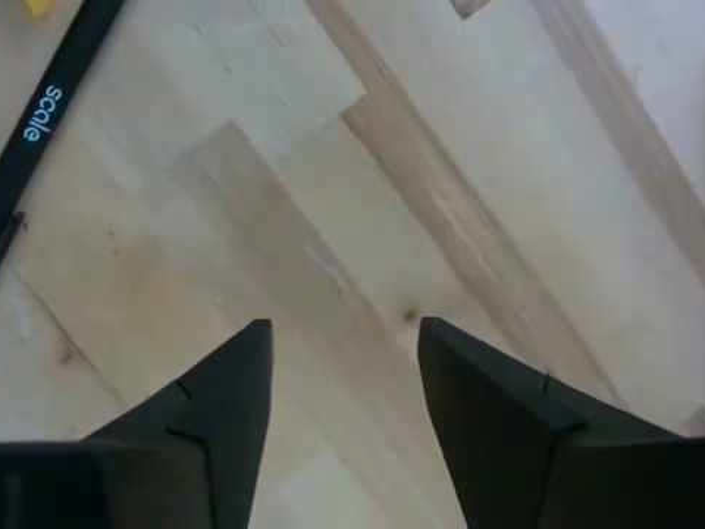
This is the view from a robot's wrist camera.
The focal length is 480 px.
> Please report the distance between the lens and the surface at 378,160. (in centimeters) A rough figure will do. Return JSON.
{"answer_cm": 17}
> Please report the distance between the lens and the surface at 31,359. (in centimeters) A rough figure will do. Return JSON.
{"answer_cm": 16}
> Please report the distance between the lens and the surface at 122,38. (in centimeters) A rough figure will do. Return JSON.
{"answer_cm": 16}
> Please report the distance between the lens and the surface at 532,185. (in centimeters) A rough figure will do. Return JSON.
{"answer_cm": 19}
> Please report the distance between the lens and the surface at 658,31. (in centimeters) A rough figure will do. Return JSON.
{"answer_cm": 19}
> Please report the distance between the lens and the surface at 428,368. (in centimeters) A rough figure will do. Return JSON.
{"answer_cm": 10}
